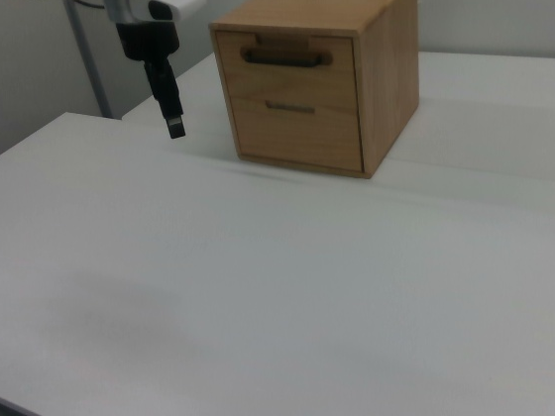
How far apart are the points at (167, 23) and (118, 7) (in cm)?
6.7
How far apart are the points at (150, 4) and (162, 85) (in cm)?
10.6
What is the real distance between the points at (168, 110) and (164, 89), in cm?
3.1
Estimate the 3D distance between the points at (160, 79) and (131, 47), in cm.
6.0
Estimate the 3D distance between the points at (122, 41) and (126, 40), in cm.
1.1
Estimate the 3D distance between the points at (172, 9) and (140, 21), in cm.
6.4
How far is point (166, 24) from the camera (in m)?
0.786
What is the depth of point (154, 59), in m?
0.795
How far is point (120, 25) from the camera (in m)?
0.796
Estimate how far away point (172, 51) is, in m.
0.806
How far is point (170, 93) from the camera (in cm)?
79.1
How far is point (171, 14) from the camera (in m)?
0.736
